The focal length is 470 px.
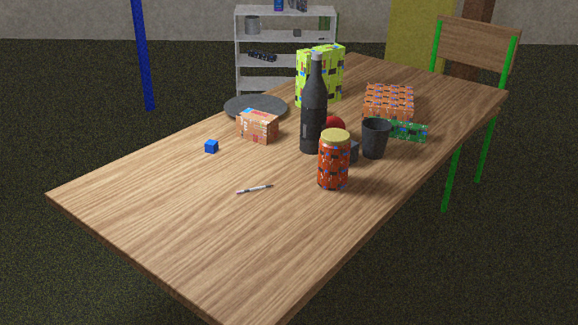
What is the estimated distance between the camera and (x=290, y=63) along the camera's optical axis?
2.846 meters

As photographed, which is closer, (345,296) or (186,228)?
(186,228)

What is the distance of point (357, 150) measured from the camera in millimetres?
1347

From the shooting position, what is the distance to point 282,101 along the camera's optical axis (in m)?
1.672

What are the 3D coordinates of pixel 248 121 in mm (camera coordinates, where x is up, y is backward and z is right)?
(125, -1433, -124)

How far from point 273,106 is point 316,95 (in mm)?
390

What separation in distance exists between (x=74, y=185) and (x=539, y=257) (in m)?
1.935

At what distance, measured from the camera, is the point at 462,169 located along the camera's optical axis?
9.023 ft

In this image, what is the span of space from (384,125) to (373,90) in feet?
1.042

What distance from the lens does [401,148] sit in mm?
1445

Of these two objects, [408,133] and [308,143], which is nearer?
[308,143]

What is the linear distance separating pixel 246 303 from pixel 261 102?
0.917 metres

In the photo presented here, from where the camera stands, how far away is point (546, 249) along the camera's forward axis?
2.180m

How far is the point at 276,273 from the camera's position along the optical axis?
0.988 m

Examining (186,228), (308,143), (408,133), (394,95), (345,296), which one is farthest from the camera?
(345,296)

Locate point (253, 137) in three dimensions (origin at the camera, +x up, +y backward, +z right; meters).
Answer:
(0.079, -1.451, -0.110)

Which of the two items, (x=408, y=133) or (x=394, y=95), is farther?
(x=394, y=95)

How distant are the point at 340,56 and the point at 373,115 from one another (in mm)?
246

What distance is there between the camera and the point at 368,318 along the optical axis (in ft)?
5.964

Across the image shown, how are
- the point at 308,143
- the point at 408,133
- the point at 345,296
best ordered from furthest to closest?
the point at 345,296
the point at 408,133
the point at 308,143

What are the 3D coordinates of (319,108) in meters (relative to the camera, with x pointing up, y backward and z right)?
(0.152, -1.324, 0.086)

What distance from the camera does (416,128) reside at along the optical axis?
4.792ft

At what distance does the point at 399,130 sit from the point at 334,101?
322 mm
